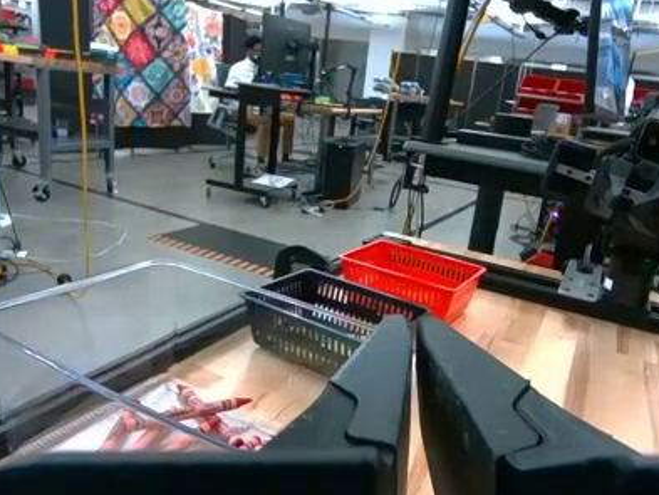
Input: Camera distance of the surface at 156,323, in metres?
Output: It's 0.461 metres away.
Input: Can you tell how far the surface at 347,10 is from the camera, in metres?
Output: Roughly 5.360 metres.
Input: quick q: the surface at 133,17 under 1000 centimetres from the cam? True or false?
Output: True.
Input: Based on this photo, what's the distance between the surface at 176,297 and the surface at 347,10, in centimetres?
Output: That's roughly 545.9 centimetres.
